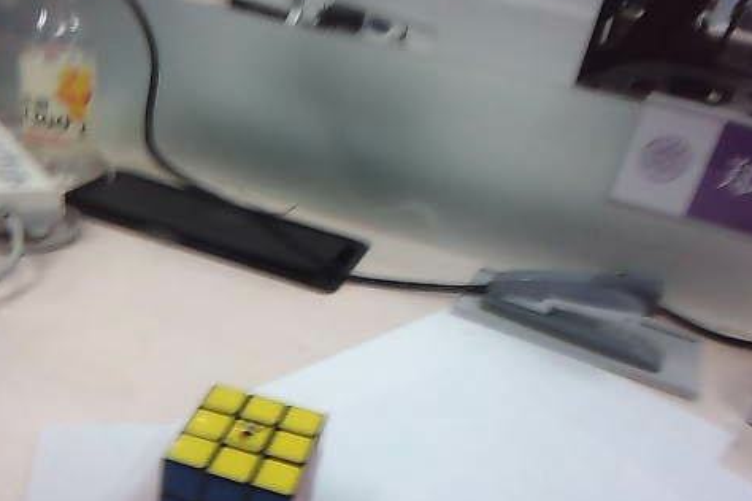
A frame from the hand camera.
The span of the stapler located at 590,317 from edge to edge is 0.06 m.
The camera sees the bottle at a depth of 0.61 m.
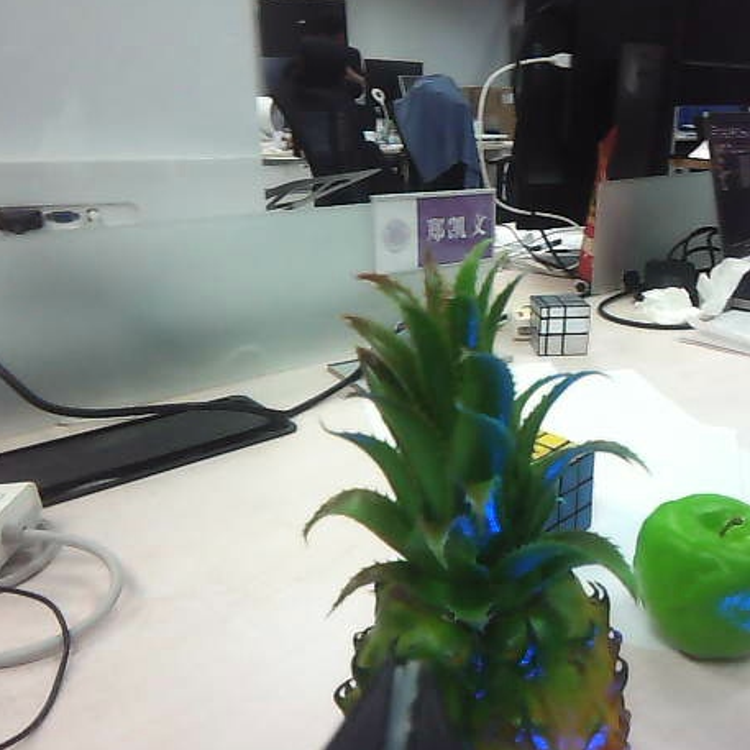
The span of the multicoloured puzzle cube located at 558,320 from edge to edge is 0.07 m.
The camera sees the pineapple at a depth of 0.20 m.
